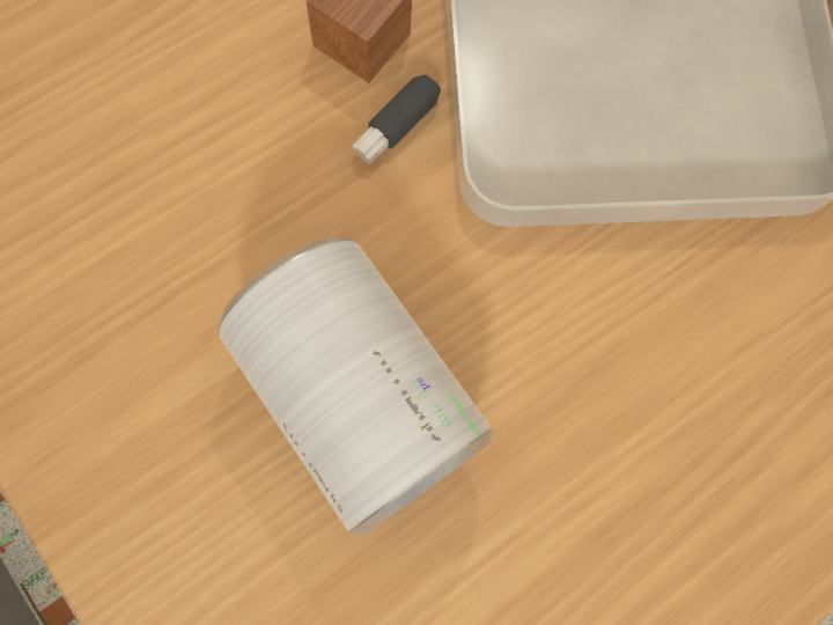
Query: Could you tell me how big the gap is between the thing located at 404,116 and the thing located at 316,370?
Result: About 60 mm
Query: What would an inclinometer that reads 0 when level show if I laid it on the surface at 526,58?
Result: About 0 deg
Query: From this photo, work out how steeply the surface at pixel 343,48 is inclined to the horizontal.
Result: About 90 deg
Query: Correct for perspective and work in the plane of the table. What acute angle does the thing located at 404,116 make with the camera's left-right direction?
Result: About 49 deg
